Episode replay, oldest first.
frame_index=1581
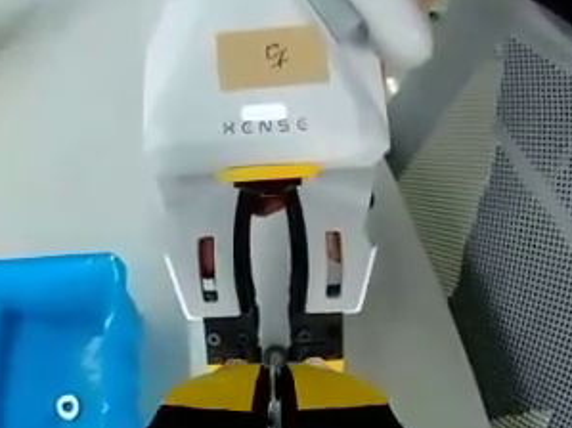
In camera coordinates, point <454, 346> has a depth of 21.8 centimetres.
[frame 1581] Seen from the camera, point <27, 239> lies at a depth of 26.1 centimetres.
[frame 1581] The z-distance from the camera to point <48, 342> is 21.1 centimetres.
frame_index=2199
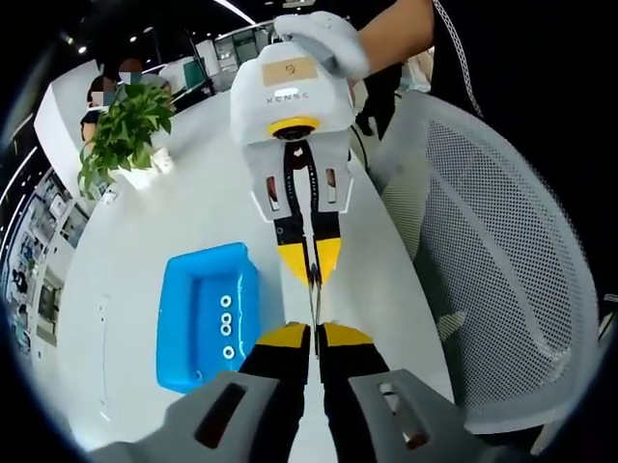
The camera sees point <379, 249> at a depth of 24.2 centimetres.
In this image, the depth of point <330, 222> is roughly 15.9 centimetres.
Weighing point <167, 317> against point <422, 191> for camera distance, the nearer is point <167, 317>.
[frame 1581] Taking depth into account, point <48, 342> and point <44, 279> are 4.5 centimetres apart.
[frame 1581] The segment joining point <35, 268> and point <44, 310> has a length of 4.5 centimetres.
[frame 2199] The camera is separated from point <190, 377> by 16.5 centimetres.
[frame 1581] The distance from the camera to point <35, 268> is 19.1 centimetres.
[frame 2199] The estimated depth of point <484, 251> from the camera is 16.0 centimetres.
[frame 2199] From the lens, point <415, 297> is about 19.8 centimetres away.
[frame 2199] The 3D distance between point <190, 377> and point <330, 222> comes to 24.3 centimetres.
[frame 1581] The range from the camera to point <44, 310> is 22.0 centimetres.
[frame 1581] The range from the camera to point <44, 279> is 20.0 centimetres.
